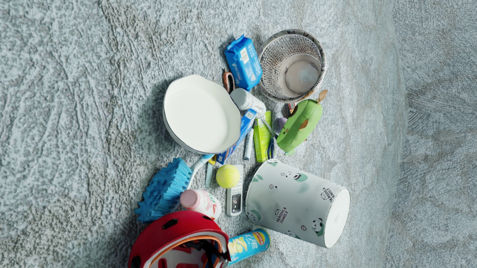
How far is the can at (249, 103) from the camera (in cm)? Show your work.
Edges: (231, 92), (264, 115)
Real span ≈ 11.8 cm
Span in pixels = √((264 − 231)² + (115 − 92)²) = 40 px
Focal length ≈ 340 px
Distance from the camera = focal length × real span ÷ span in pixels = 340 × 11.8 ÷ 40 = 100.3 cm
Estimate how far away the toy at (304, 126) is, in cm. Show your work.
Edges: (327, 90), (284, 153)
Real span ≈ 24.9 cm
Span in pixels = √((327 − 284)² + (153 − 90)²) = 76 px
Distance from the camera = focal length × real span ÷ span in pixels = 340 × 24.9 ÷ 76 = 111.4 cm
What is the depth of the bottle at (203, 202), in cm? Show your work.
Edges: (180, 194), (221, 210)
Real span ≈ 10.1 cm
Span in pixels = √((221 − 180)² + (210 − 194)²) = 44 px
Distance from the camera = focal length × real span ÷ span in pixels = 340 × 10.1 ÷ 44 = 78.0 cm
